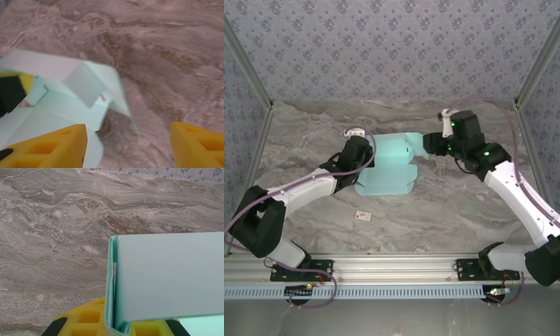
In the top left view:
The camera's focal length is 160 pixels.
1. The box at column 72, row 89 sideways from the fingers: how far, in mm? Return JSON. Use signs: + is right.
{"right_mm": -61}
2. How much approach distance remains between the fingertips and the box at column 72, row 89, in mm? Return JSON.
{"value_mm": 85}
